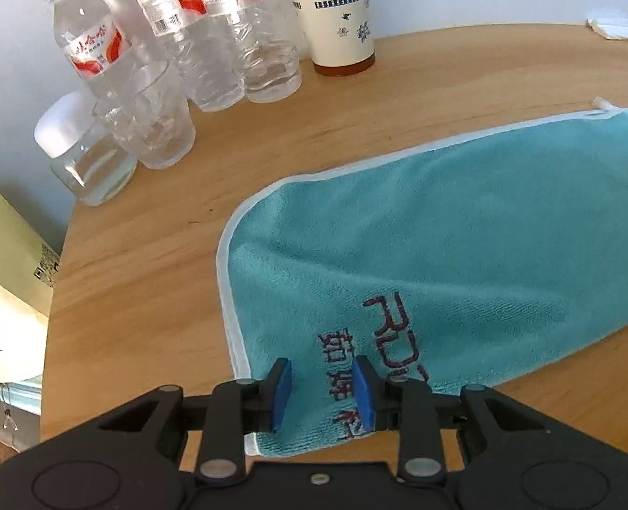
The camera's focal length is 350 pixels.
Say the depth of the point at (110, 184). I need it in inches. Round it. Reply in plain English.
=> The point at (110, 184) sits 12 inches from the camera.
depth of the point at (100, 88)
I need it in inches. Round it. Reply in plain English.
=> Seen from the camera, the point at (100, 88) lies at a depth of 11 inches.
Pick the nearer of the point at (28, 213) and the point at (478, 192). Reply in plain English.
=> Of the point at (28, 213) and the point at (478, 192), the camera is closer to the point at (478, 192).
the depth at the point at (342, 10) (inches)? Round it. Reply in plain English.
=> The range from the camera to the point at (342, 10) is 10 inches.
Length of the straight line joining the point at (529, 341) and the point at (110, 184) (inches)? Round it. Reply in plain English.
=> As the crow flies, the point at (529, 341) to the point at (110, 184) is 14 inches.
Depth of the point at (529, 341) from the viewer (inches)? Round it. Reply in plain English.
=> In this image, the depth of the point at (529, 341) is roughly 6 inches.
